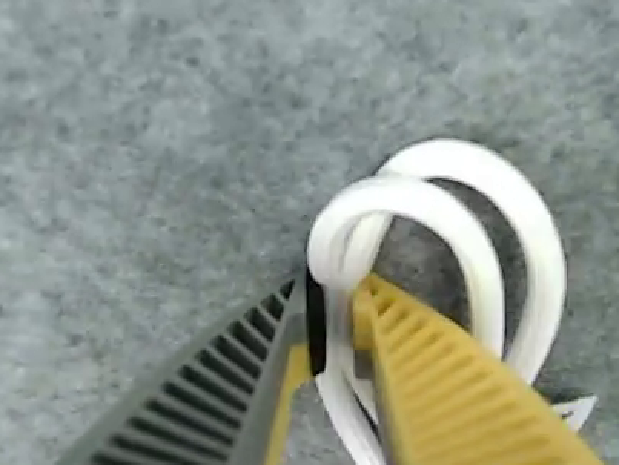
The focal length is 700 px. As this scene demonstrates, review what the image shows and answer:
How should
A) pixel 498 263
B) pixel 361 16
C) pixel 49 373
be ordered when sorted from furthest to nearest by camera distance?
pixel 49 373 > pixel 498 263 > pixel 361 16

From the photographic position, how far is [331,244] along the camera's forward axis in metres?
0.107

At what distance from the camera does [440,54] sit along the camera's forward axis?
9.4 centimetres

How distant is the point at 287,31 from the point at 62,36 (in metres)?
0.031

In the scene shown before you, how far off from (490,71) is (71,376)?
0.301 feet

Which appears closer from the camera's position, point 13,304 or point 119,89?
point 119,89

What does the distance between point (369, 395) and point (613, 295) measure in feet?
0.146

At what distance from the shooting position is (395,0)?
9.0 cm

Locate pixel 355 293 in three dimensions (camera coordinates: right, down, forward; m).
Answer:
(0.007, 0.010, 0.112)

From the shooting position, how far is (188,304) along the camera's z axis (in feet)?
0.399

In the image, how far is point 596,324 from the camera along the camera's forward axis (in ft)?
0.385

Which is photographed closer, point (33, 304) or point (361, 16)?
point (361, 16)

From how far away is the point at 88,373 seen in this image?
0.132 meters

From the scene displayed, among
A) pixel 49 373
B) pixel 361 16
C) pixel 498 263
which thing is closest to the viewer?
pixel 361 16

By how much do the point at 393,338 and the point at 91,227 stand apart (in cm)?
5.1

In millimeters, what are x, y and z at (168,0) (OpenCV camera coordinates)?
(-19, -31, 93)

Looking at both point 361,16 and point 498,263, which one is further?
point 498,263

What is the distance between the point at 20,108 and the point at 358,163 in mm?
50

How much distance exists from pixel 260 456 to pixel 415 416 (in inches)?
0.82

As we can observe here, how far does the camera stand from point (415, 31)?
93 millimetres

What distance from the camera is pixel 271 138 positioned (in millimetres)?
103

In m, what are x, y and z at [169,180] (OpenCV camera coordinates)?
(-0.021, -0.008, 0.109)

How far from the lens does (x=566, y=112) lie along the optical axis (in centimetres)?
9.7
